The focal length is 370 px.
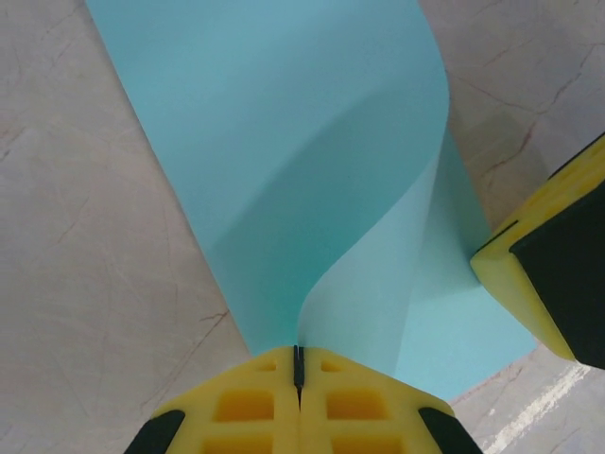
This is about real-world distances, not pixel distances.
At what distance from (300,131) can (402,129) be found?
0.118 ft

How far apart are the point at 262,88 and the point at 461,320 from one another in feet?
0.35

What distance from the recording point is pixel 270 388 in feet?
0.23

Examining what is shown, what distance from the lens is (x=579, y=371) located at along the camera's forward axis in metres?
0.14

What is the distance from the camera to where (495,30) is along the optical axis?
133 millimetres

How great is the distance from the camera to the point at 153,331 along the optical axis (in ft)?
0.38

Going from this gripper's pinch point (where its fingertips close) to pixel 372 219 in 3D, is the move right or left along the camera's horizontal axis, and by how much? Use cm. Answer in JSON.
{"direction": "right", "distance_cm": 2.5}

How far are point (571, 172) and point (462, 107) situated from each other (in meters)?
0.04

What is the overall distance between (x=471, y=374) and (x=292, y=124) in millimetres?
110

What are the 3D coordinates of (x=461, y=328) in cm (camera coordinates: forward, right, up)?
(13.4, 6.0, -3.6)

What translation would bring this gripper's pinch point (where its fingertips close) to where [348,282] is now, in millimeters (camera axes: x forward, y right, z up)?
(33, 17, 17)

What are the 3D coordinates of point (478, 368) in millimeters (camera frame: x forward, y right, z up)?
(136, 67, -52)

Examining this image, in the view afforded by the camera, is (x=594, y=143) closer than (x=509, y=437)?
Yes

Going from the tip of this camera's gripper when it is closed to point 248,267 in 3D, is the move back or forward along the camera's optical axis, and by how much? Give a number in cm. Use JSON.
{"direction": "forward", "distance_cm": 2.8}

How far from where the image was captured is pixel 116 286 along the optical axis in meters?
0.11

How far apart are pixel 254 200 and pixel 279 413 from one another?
2.81 inches

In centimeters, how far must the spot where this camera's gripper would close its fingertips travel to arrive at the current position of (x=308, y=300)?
3.3

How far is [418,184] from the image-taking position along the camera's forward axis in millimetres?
130

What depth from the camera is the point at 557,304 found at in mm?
93

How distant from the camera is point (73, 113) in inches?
4.34

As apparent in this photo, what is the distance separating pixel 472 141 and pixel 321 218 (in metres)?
0.06

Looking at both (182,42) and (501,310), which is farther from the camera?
(501,310)

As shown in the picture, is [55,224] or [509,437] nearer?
[55,224]

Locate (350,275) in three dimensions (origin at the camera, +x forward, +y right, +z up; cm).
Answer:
(12.6, 1.8, -1.6)

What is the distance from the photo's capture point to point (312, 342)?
0.12m
